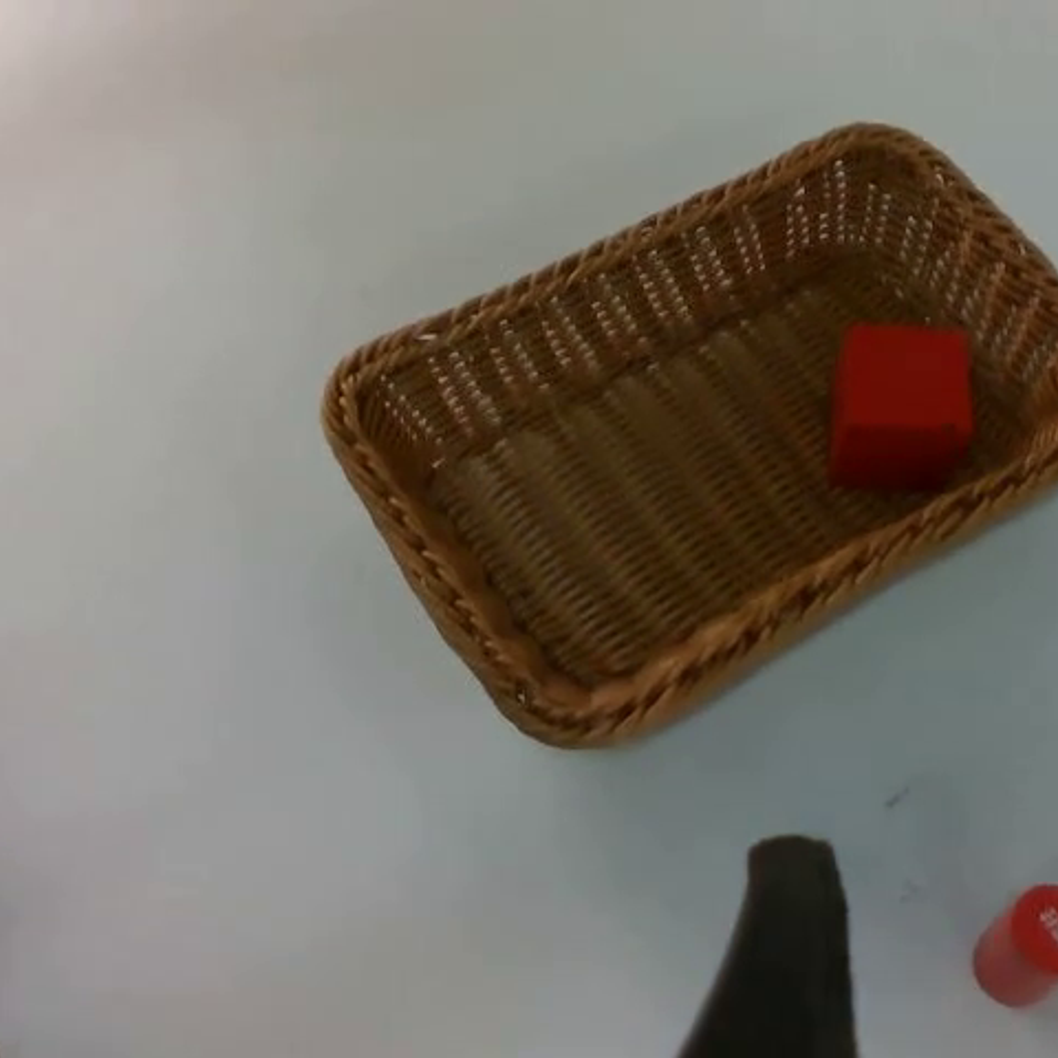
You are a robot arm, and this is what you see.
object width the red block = 5.3 cm
